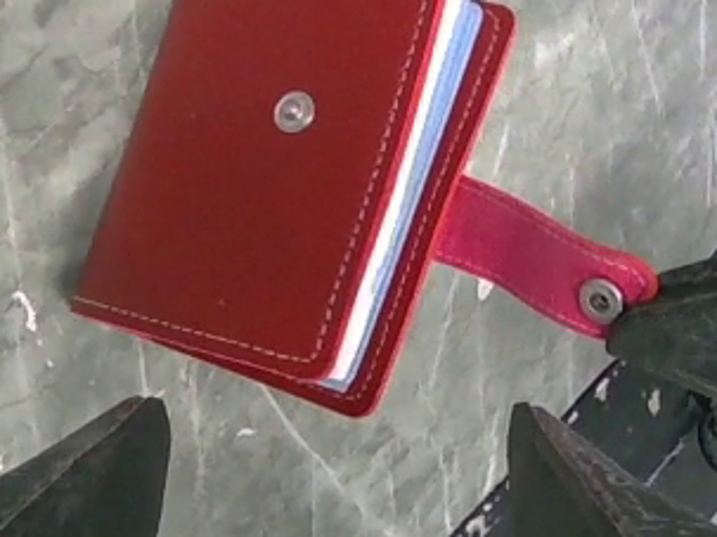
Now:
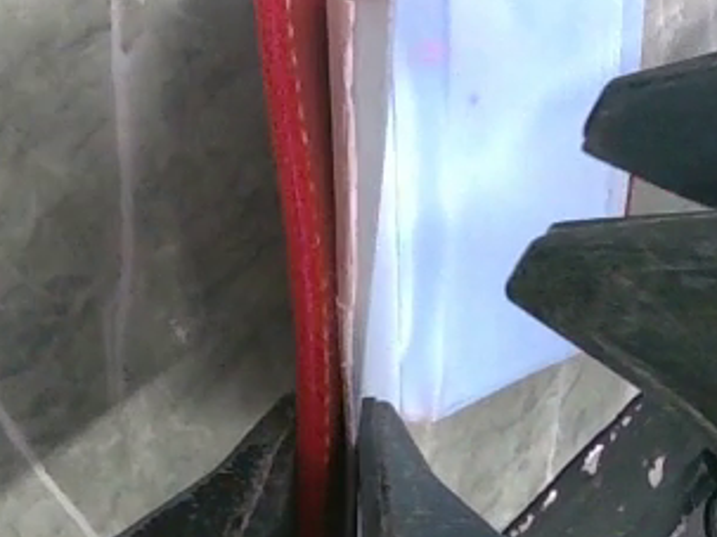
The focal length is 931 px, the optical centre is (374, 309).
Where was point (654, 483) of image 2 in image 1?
[653, 411]
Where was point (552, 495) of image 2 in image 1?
[574, 415]
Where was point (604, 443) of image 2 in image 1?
[609, 377]
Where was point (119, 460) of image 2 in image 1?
hidden
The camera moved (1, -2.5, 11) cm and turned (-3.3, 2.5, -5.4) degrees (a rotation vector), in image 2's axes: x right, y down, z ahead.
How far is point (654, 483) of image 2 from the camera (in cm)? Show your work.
Match in image 1: (653, 411)
Lens distortion: small
Corrected for the turn = (653, 411) rotated by (3.3, -2.5, 5.4) degrees = (600, 380)
Disparity in y = 380 - 483 = -103 px
Pixels from centre = 380 - 309 = 71 px
Depth = (focal length × move down - pixels from centre × move ahead) / disparity = (931 × (-2.5) - 71 × 11) / (-103) = (-2327.5 - 781) / (-103) = -3108.5 / (-103) = 30.2 cm
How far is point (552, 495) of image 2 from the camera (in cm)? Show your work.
Match in image 1: (574, 415)
Lens distortion: small
Corrected for the turn = (574, 415) rotated by (3.3, -2.5, 5.4) degrees = (523, 377)
Disparity in y = 377 - 495 = -118 px
Pixels from centre = 377 - 309 = 68 px
Depth = (focal length × move down - pixels from centre × move ahead) / disparity = (931 × (-2.5) - 68 × 11) / (-118) = (-2327.5 - 748) / (-118) = -3075.5 / (-118) = 26.1 cm
